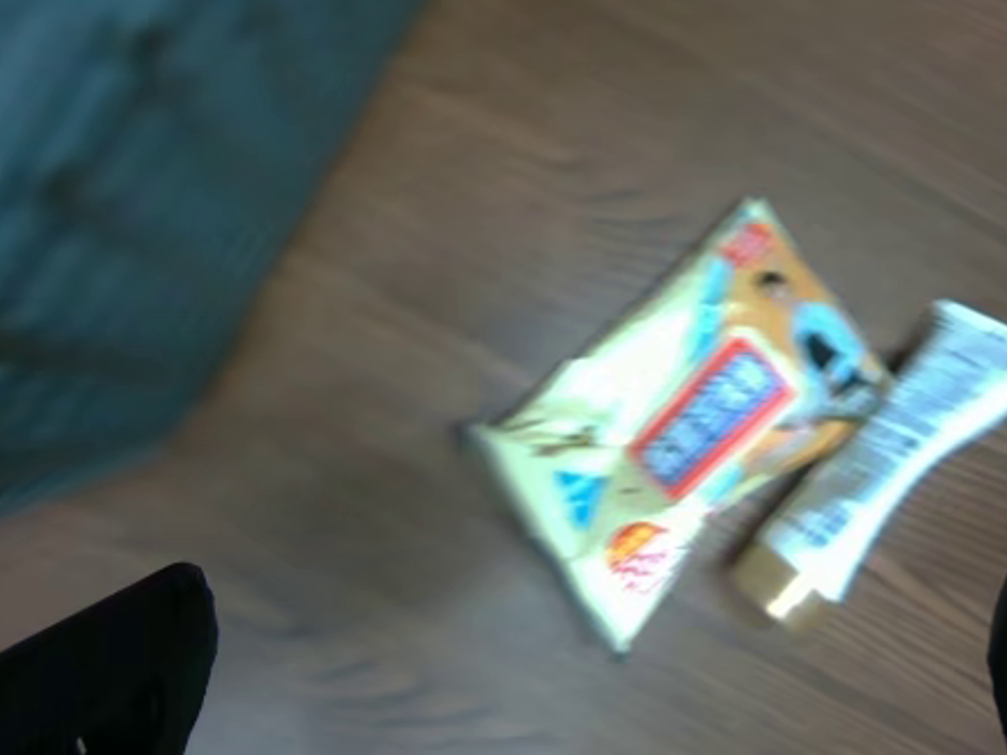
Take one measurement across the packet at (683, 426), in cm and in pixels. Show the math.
Real size ~ 19.7 cm
Opposite edges: (543, 544), (833, 302)
Size in pixels = sqrt((833 - 543)**2 + (544 - 302)**2) = 378 px
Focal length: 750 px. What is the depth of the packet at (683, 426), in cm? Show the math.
Distance from the camera = focal length * real size / size in pixels = 750 * 19.7 / 378 = 39.1 cm
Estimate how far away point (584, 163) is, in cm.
41.6
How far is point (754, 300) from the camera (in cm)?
38.6
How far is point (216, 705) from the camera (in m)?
0.358
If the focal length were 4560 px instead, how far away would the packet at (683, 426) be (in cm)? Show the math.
Distance from the camera = focal length * real size / size in pixels = 4560 * 19.7 / 378 = 237.7 cm
